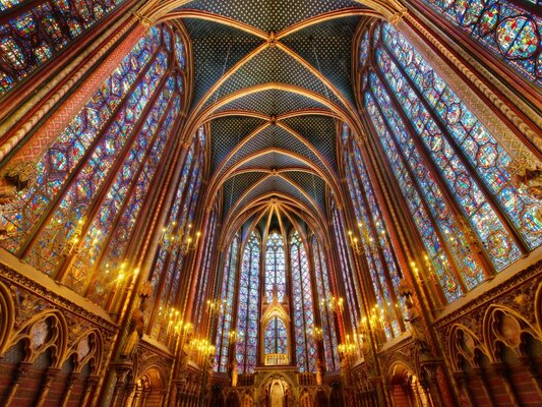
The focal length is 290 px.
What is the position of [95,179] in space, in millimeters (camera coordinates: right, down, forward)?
(-5169, -703, 8498)

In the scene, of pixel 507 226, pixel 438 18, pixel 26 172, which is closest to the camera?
pixel 26 172

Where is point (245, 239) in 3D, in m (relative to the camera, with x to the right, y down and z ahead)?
(-2.31, 3.32, 26.35)

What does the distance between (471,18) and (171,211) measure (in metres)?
12.6

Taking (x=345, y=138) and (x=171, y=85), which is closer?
(x=171, y=85)

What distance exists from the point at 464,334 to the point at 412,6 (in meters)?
9.91

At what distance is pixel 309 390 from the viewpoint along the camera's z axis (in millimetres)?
17376

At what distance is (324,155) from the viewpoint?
63.6 feet

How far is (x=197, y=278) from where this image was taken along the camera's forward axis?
1642cm

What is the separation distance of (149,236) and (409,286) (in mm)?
9072

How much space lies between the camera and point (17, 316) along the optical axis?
5.78 m

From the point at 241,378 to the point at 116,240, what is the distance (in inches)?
530

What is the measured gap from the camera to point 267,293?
24.1 meters

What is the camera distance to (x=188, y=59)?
14439 mm

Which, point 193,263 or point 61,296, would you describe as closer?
point 61,296

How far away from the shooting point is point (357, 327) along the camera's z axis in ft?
51.7

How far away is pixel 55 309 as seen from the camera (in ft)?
21.9

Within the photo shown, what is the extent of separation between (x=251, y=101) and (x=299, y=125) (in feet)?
11.9

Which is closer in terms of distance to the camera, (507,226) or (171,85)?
(507,226)

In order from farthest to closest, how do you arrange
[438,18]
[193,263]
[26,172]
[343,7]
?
[193,263], [343,7], [438,18], [26,172]

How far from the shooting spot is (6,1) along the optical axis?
5.92 meters

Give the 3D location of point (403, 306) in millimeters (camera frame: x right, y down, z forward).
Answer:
(5082, 3963, 10934)

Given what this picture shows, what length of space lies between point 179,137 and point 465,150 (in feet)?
37.8
